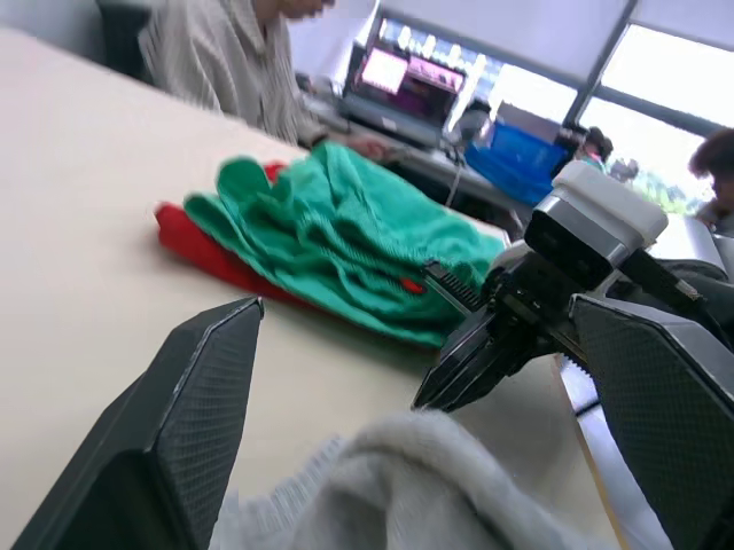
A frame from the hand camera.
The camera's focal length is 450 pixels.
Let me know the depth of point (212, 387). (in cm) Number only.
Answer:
7.2
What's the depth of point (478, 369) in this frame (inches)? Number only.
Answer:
8.8
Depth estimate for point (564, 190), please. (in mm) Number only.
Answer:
190
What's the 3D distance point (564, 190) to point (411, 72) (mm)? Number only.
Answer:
1419
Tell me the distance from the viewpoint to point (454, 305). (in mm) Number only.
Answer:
275
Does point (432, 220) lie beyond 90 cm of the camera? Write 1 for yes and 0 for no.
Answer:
0
